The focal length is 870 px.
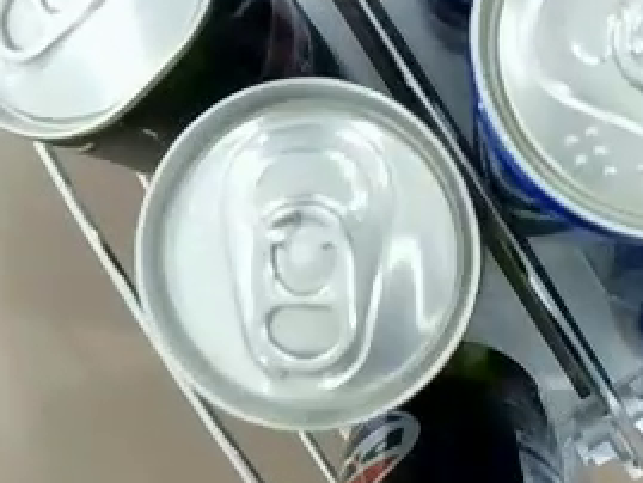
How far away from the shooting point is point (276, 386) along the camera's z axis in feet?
0.42

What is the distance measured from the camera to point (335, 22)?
0.25m

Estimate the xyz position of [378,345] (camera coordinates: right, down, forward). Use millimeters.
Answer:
(8, 15, 125)

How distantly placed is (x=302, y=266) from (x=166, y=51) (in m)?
0.04

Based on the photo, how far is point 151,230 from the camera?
0.433 ft

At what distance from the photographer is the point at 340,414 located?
0.13 meters

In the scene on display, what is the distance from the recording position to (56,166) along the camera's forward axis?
0.26 meters

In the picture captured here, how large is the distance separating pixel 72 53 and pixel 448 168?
0.06 m

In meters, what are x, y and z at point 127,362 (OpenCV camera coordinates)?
(-0.062, 0.037, 0.267)

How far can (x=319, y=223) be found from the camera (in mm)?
127

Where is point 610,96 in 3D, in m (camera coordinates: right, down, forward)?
(0.036, -0.019, 0.103)

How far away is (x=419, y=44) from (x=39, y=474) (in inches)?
7.24

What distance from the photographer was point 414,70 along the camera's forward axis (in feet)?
0.80

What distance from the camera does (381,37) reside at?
0.803 ft

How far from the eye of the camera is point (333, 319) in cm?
12.6
